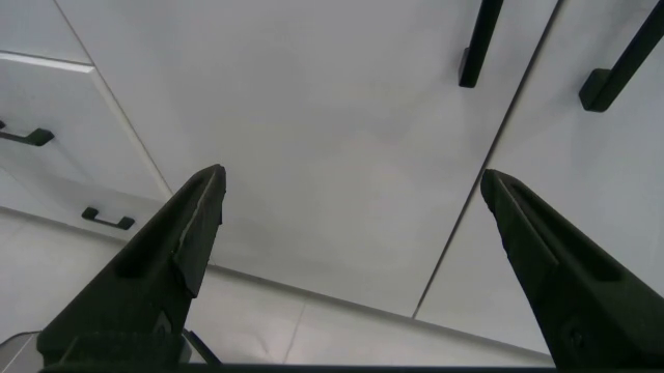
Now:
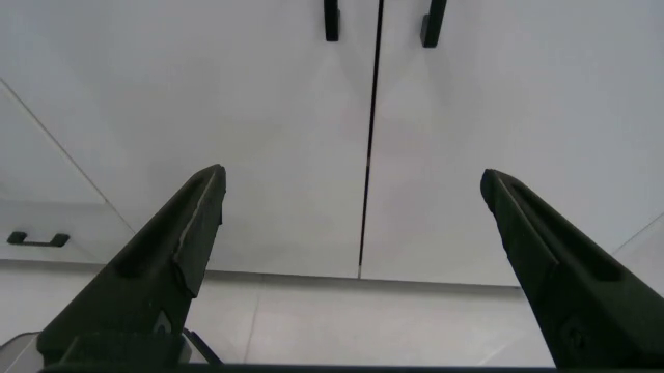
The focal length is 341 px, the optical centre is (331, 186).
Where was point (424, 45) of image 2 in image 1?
[584, 105]
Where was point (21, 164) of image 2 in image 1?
[105, 152]
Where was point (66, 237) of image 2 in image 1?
[132, 221]
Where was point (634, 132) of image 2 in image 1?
out of view
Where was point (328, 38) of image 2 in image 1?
[462, 81]
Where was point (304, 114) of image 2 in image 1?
[403, 152]
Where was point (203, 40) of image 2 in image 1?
[313, 62]
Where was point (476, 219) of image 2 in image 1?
hidden
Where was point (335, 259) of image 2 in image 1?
[393, 296]
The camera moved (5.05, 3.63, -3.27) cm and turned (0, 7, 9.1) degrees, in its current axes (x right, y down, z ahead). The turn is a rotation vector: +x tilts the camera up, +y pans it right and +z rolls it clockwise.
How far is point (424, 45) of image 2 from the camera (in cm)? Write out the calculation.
Match in image 1: (584, 105)
Lens distortion: small
Without the rotation = (584, 105) rotated by (0, -7, -9.1) degrees = (510, 78)
Shift in x = 510 - 424 = 86 px
Pixels from centre = 510 - 331 = 179 px
Depth = (focal length · move right - pixels from centre · move ahead) / shift = (341 · 5.05 - 179 · (-3.27)) / 86 = (1722.05 - (-585.33)) / 86 = 2307.38 / 86 = 26.8 cm
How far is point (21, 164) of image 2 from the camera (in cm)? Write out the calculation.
Match in image 1: (105, 152)
Lens distortion: small
Without the rotation = (105, 152) rotated by (0, -7, -9.1) degrees = (37, 192)
Shift in y = 192 - 164 = 28 px
Pixels from centre = 192 - 186 = 6 px
Depth = (focal length · move down - pixels from centre · move ahead) / shift = (341 · 3.63 - 6 · (-3.27)) / 28 = (1237.83 - (-19.62)) / 28 = 1257.45 / 28 = 44.9 cm
